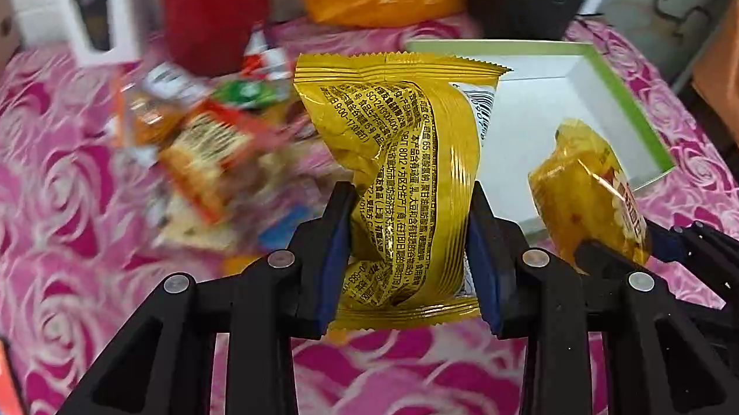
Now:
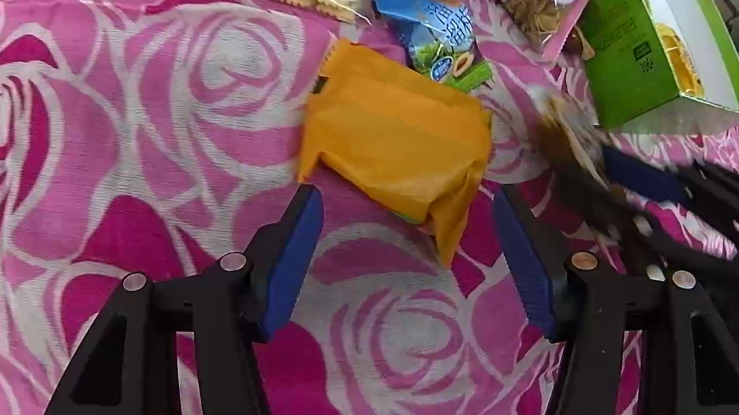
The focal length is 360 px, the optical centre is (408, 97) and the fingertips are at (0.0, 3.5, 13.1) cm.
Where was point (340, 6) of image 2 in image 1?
[222, 249]
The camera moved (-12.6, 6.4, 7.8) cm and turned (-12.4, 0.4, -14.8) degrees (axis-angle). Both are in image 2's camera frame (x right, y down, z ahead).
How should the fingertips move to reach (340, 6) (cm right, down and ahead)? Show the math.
Match in image 1: (222, 249)
Lens distortion: too large to triangulate
Depth ≈ 16.0 cm
Right of the camera ≈ -3.1 cm
Down from the camera ≈ -4.2 cm
Offset = (right, down, depth) - fingertips = (-3.1, -4.2, 16.0) - (0.0, 3.5, 13.1) = (-3.1, -7.7, 2.9) cm
Is that point where the fingertips would close? no
